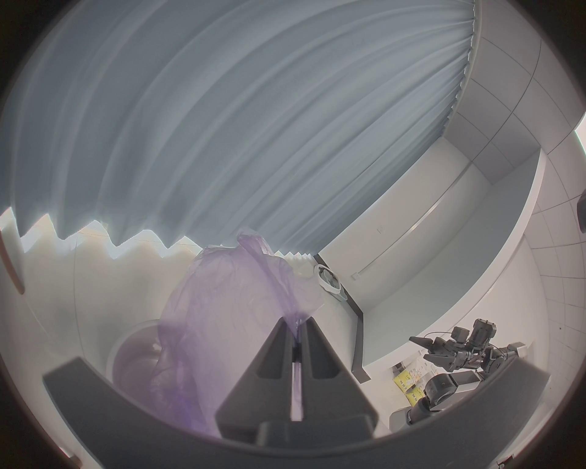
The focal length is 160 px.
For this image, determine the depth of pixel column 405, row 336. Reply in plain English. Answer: Pixel column 405, row 336 sits 82.6 centimeters from the camera.
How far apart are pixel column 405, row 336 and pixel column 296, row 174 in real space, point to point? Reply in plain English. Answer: In the real scene, pixel column 405, row 336 and pixel column 296, row 174 are separated by 125.1 centimeters, point to point.
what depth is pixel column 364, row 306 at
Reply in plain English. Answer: Along the camera's viewing axis, pixel column 364, row 306 is 181.6 centimeters out.
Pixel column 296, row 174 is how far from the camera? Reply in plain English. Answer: Seen from the camera, pixel column 296, row 174 lies at a depth of 72.6 centimeters.
